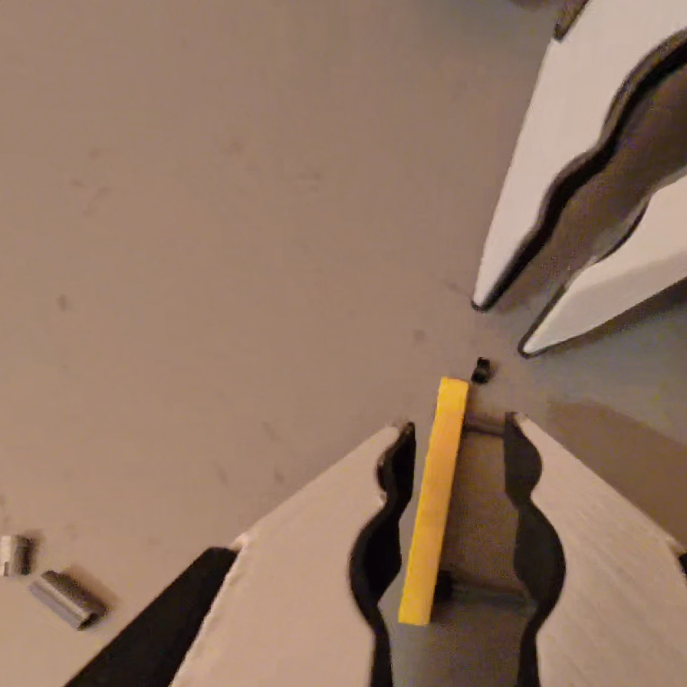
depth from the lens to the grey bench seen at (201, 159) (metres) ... 0.226
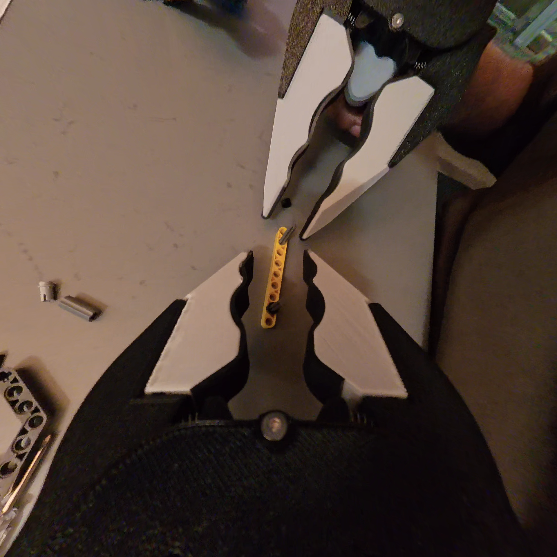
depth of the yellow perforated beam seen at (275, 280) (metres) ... 0.156
